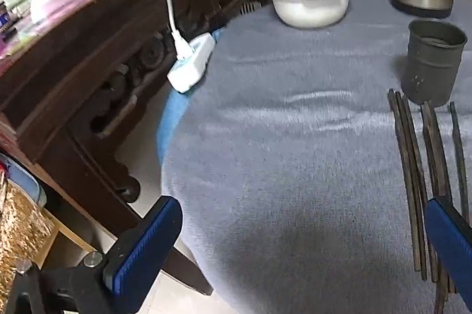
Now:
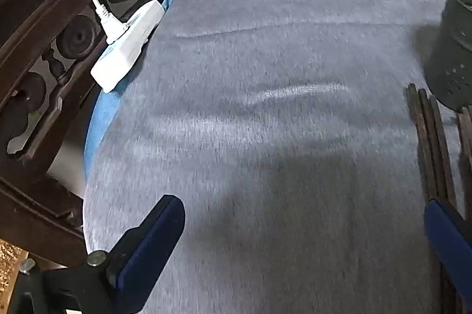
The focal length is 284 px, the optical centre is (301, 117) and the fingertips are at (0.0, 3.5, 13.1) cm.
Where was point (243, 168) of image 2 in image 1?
[286, 136]
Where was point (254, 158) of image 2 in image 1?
[293, 130]
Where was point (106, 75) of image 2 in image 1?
[180, 80]
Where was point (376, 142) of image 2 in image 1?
[369, 121]
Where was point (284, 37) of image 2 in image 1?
[308, 64]
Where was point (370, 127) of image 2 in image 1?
[365, 112]
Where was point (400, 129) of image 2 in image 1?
[383, 114]
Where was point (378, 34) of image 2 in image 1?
[371, 62]
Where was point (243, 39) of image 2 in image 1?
[279, 64]
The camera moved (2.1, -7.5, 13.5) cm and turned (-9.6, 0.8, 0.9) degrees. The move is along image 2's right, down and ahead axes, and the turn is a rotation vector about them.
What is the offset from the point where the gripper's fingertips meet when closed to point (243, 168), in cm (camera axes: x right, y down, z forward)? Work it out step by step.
Same point in image 1: (286, 136)
Lens distortion: small
Corrected for the turn = (286, 136) rotated by (9.6, -0.8, -0.9) degrees = (282, 89)
Disparity in y = 89 - 168 = -79 px
Pixels from centre = 89 - 117 = -28 px
Depth = (focal length · move down - pixels from centre · move ahead) / disparity = (284 · (-7.5) - (-28) · 13.5) / (-79) = (-2130 - (-378)) / (-79) = -1752 / (-79) = 22.2 cm
Right of the camera ≈ -4.7 cm
Down from the camera ≈ 4.1 cm
Offset = (right, down, depth) - fingertips = (-4.7, 4.1, 22.2) - (0.0, 3.5, 13.1) = (-4.7, 0.6, 9.1) cm
Between the fingers? no
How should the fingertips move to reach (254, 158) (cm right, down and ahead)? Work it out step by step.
Same point in image 1: (293, 130)
Lens distortion: small
Corrected for the turn = (293, 130) rotated by (9.6, -0.8, -0.9) degrees = (289, 82)
Disparity in y = 82 - 158 = -76 px
Pixels from centre = 82 - 117 = -35 px
Depth = (focal length · move down - pixels from centre · move ahead) / disparity = (284 · (-7.5) - (-35) · 13.5) / (-76) = (-2130 - (-472.5)) / (-76) = -1657.5 / (-76) = 21.8 cm
Right of the camera = (x - centre x) · depth / focal length = (254 - 301) · 21.8 / 284 = -3.6 cm
Down from the camera = (y - centre y) · depth / focal length = (158 - 117) · 21.8 / 284 = 3.1 cm
Offset = (right, down, depth) - fingertips = (-3.6, 3.1, 21.8) - (0.0, 3.5, 13.1) = (-3.6, -0.4, 8.7) cm
Between the fingers? no
